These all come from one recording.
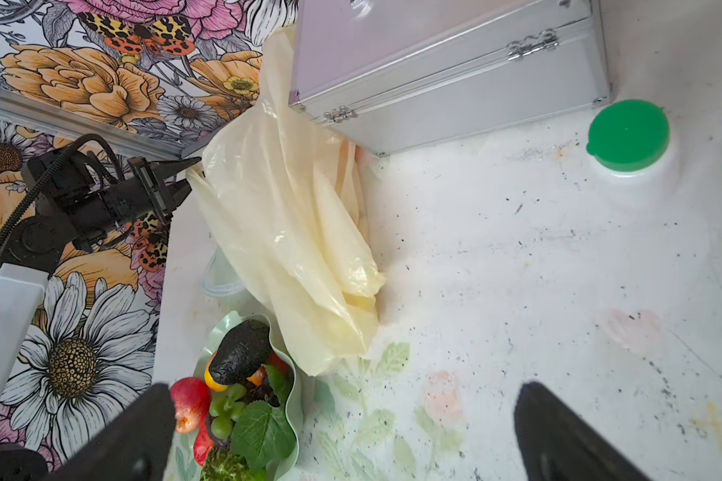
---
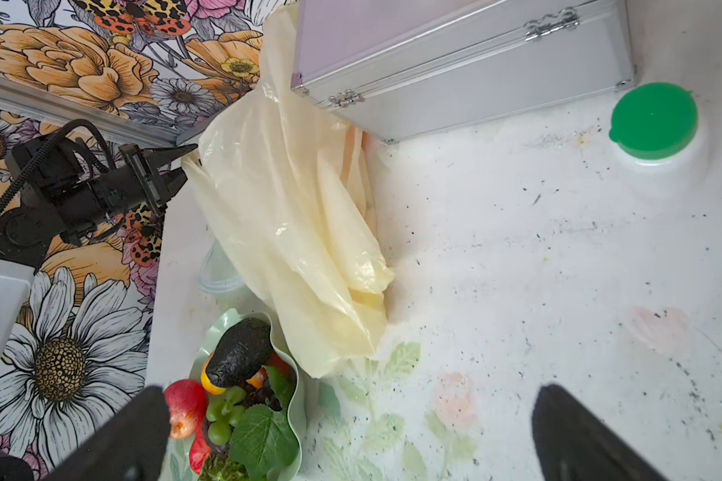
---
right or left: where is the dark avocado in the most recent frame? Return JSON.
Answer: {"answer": "left"}
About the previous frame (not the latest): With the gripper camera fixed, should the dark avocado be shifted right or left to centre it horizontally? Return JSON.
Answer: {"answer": "right"}
